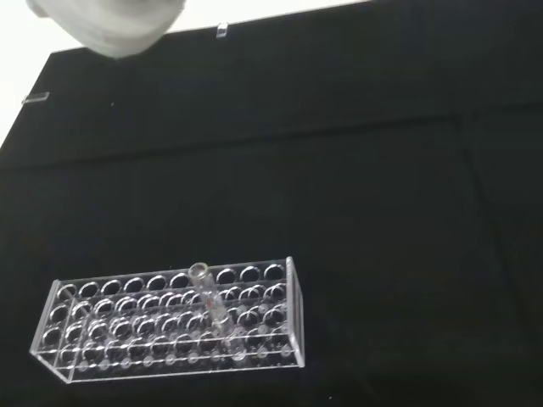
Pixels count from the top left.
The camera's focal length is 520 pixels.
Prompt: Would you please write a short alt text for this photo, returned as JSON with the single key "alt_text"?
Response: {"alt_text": "A clear plastic rack holding a glass test tube on a black surface, with a blurry pale object at the top edge."}

Prompt: Tell me the distance between the point at (x=509, y=65) and the tube near (x=209, y=298). In inches, please.
Response: 22.6 inches

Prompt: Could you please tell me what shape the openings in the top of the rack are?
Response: The openings in the top of the rack are round.

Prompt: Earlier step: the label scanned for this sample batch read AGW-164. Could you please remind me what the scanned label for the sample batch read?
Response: The scanned label for the sample batch read AGW-164.

Prompt: Which of the point at (x=158, y=146) and the tube near (x=209, y=298) is at the front, depth-wise?
Response: the tube near (x=209, y=298)

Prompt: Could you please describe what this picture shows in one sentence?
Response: The picture shows a transparent rack with rows of holes and a single test tube in it, resting on a black surface, with a blurry whitish object at the upper left.

